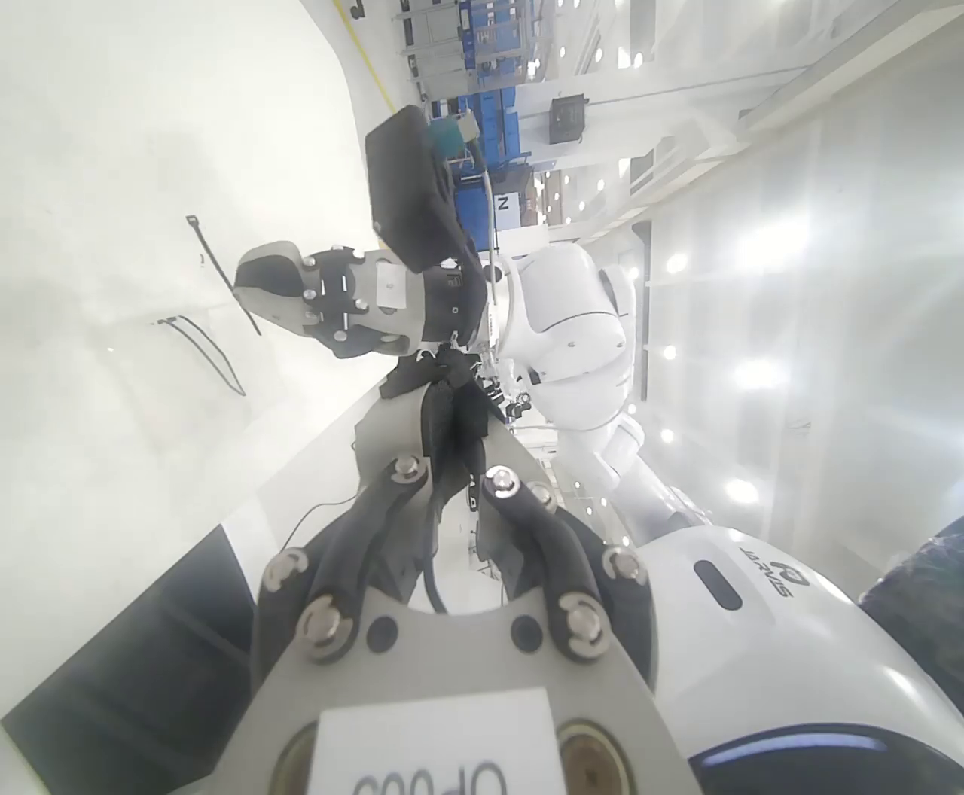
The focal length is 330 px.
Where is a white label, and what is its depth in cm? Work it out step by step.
Location: (490, 744)
Opposite edges: (316, 741), (556, 741)
Size in pixels = 556 - 316 = 240 px
Actual size ≈ 3.4 cm
Distance = focal length × actual size / size in pixels = 330 × 3.4 / 240 = 4.7 cm
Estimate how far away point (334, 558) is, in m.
0.072
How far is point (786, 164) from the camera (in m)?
3.732
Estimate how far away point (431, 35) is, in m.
3.905
